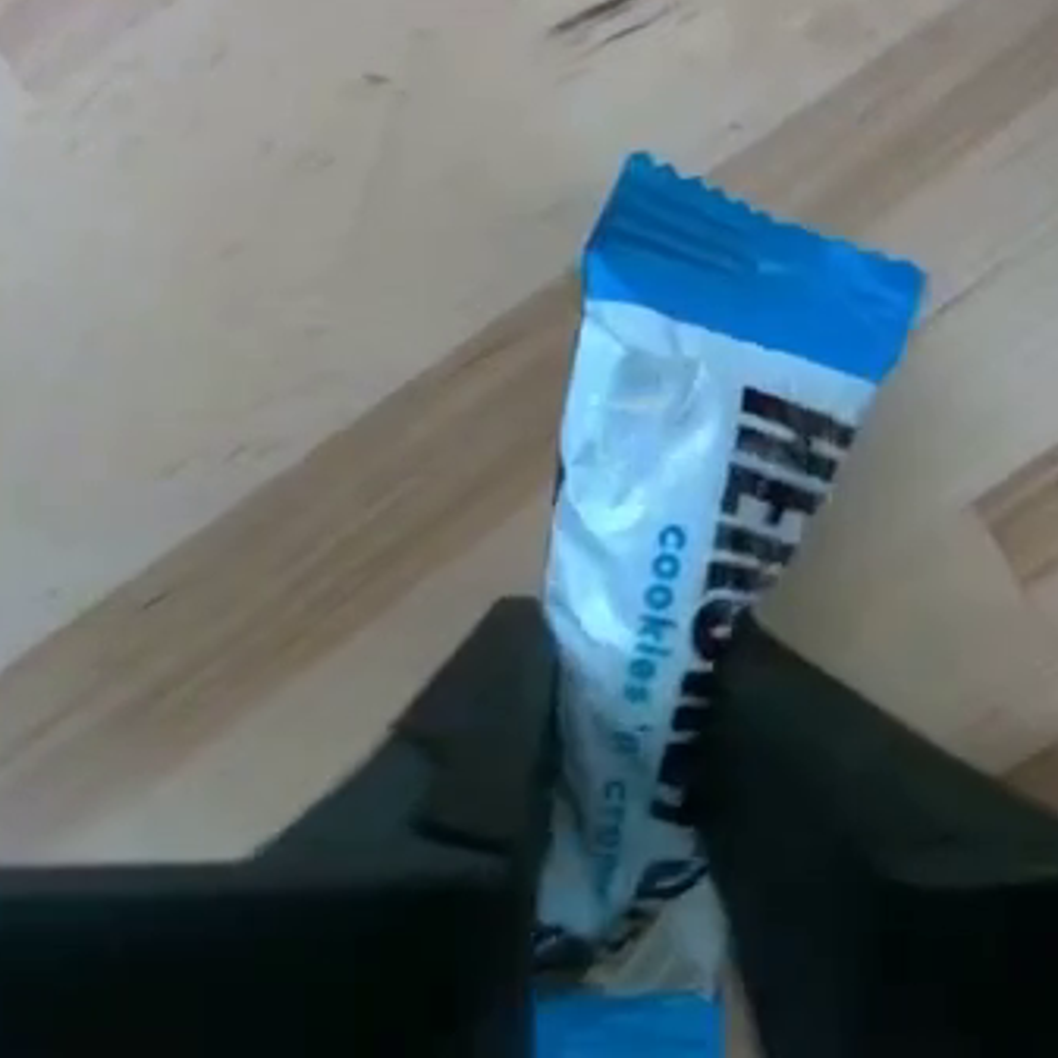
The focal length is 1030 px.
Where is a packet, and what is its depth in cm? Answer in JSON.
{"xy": [748, 318], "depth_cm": 7.8}
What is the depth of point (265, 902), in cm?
3.5
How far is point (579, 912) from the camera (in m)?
0.089
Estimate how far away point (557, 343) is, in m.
0.095
